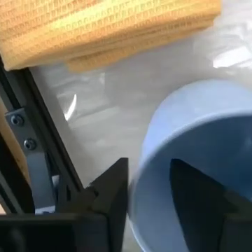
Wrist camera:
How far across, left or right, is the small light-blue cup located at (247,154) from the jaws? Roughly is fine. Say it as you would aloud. Right: three inches.
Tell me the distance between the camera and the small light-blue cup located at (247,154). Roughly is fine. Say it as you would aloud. Six inches.
